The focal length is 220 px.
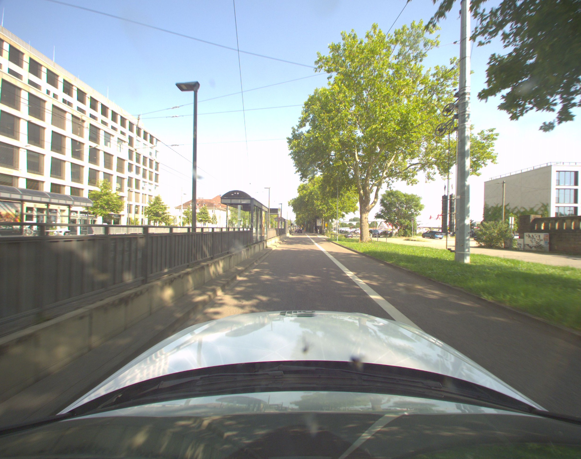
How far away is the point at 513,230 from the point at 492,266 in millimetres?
12537

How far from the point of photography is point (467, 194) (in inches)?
347

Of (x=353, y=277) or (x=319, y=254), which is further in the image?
(x=319, y=254)

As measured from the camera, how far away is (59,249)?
473 inches

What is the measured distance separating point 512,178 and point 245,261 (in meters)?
65.0

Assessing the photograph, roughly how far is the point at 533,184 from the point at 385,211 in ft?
102

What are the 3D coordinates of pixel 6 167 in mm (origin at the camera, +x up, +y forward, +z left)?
(7326, 26720, 35442)

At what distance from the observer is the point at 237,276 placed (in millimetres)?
6764

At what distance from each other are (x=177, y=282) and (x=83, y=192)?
4603cm

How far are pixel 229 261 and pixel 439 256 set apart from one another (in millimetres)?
9431

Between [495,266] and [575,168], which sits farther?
[575,168]

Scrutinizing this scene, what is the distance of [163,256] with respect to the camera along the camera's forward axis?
412cm

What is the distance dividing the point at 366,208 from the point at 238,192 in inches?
574

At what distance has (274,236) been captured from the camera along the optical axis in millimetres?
21842

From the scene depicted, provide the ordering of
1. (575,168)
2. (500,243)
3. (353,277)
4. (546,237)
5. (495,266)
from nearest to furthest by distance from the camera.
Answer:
(353,277), (495,266), (546,237), (500,243), (575,168)

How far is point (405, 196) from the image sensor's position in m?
39.9

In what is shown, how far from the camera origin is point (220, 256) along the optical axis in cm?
683

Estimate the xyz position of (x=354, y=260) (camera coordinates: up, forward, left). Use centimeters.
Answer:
(-145, 1001, -278)

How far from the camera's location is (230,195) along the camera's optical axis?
12.1 meters

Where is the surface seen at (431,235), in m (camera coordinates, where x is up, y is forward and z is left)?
(-1.33, 41.85, -26.33)

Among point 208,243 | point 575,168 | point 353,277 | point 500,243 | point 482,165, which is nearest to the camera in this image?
point 208,243

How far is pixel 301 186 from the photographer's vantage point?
209 feet
